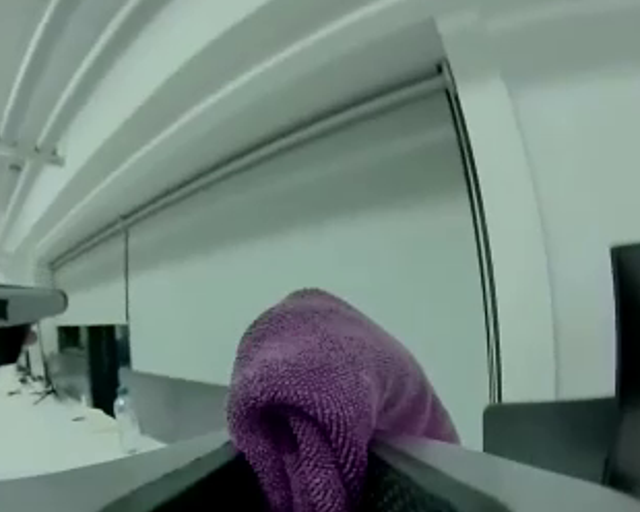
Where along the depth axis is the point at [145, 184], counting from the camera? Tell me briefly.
In this image, the depth of the point at [145, 184] is roughly 130.1 centimeters.
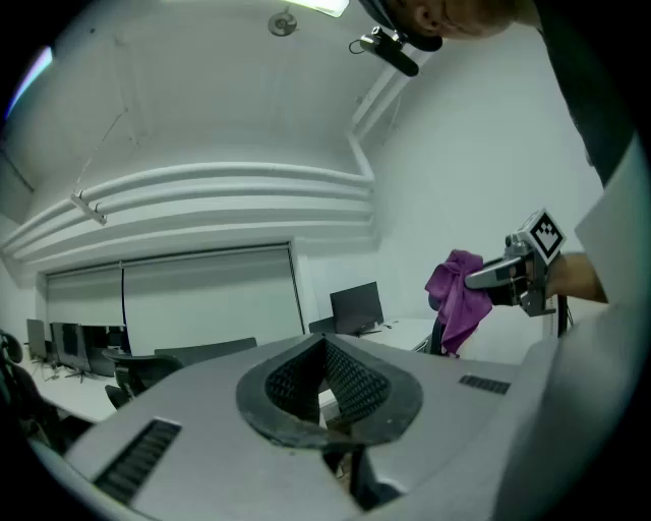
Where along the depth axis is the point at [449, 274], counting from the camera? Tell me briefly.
In this image, the depth of the point at [449, 274] is roughly 25.4 centimeters.
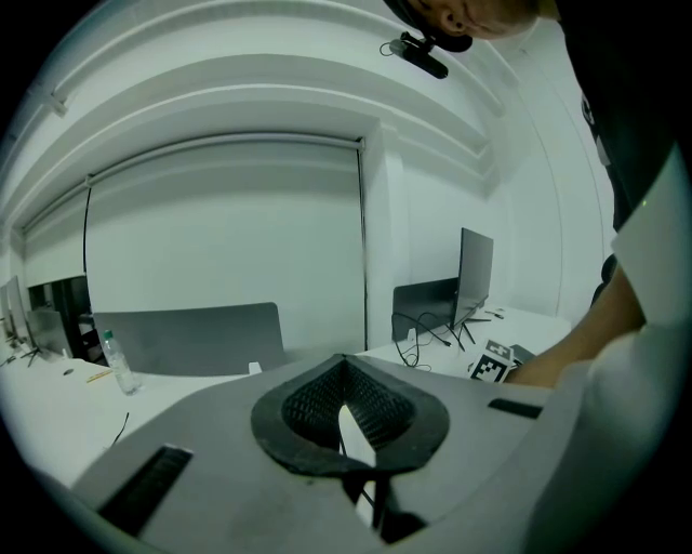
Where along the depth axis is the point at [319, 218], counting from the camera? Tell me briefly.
In this image, the depth of the point at [319, 218] is roughly 76.1 centimeters.
